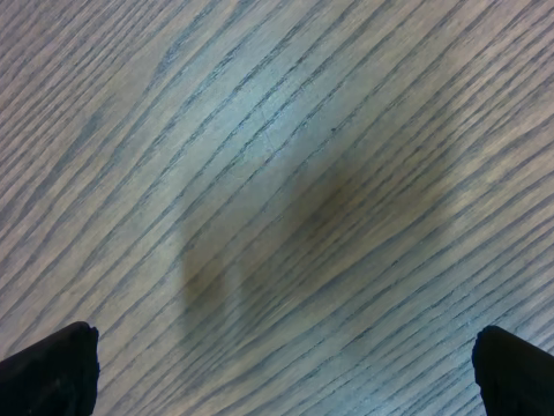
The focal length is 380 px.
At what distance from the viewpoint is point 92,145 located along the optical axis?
0.167m

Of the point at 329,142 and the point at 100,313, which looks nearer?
the point at 329,142

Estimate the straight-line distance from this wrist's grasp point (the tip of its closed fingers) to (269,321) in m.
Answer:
0.077

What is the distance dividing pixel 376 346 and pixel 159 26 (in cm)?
16.7

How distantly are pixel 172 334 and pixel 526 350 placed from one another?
0.145 meters

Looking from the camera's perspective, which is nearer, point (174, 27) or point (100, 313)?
point (174, 27)

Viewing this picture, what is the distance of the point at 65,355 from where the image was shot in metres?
0.084

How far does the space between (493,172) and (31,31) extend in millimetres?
204

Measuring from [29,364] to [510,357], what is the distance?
0.321 feet

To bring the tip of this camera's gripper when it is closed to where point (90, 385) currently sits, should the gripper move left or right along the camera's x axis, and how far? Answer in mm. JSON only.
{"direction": "left", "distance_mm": 51}

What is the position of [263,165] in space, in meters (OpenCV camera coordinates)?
(-0.005, -0.018, 0.160)

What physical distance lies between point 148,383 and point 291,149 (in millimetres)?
128

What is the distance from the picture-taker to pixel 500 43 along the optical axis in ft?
0.471

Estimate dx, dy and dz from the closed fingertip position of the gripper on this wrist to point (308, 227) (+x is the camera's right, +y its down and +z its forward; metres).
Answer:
(0.009, -0.026, 0.067)

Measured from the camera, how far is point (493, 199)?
0.498ft

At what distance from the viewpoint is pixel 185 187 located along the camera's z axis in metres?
0.165

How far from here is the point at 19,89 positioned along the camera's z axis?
0.550 feet

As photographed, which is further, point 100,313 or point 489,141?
point 100,313

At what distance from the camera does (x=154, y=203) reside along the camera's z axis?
16.8 centimetres

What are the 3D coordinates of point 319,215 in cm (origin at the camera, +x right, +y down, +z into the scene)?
(1.8, 0.3, 16.0)

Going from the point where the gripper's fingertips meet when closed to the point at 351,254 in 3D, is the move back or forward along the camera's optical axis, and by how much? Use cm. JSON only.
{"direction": "forward", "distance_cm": 6.6}

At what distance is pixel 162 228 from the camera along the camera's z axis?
6.65 inches

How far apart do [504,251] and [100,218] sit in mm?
177

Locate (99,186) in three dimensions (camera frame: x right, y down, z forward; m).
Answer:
(-0.078, -0.010, 0.170)

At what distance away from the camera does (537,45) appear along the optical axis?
0.467ft
